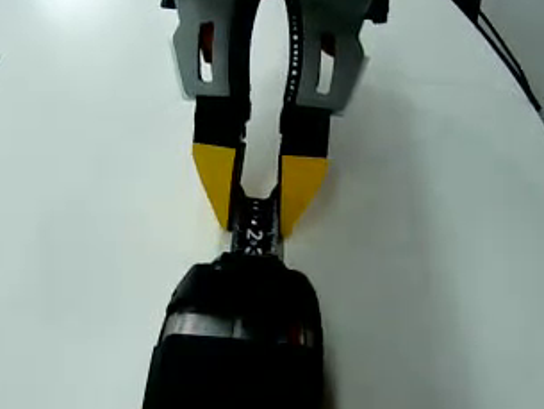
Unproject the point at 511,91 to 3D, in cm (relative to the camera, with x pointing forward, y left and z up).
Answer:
(31.7, -24.3, 12.0)

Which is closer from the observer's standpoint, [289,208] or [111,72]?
[289,208]

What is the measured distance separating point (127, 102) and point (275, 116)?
111 millimetres

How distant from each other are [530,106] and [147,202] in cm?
36.2

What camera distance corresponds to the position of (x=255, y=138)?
0.794 feet

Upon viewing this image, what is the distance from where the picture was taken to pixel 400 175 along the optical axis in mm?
230

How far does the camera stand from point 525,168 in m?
0.248

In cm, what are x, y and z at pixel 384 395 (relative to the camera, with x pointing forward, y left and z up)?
(14.9, -5.2, -8.4)

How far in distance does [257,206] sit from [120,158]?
0.100 meters

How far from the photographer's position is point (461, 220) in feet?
0.696

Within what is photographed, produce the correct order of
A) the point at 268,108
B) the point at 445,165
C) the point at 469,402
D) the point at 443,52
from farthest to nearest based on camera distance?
the point at 443,52 > the point at 268,108 > the point at 445,165 > the point at 469,402

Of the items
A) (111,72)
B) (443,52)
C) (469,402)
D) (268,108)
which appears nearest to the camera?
(469,402)

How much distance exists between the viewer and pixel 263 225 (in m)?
0.187

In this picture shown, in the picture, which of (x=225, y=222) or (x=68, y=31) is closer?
(x=225, y=222)

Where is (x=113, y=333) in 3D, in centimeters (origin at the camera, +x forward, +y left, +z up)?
(15.9, 7.5, -6.0)

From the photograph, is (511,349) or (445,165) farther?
(445,165)

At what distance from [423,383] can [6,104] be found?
0.372m

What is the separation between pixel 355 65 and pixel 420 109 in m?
0.146

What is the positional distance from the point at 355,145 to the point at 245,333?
0.186 m

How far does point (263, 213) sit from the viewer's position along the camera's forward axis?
0.627ft

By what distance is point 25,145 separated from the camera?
23.4 cm

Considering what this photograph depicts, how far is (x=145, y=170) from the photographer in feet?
0.725

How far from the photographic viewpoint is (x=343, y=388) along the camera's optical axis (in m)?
0.151
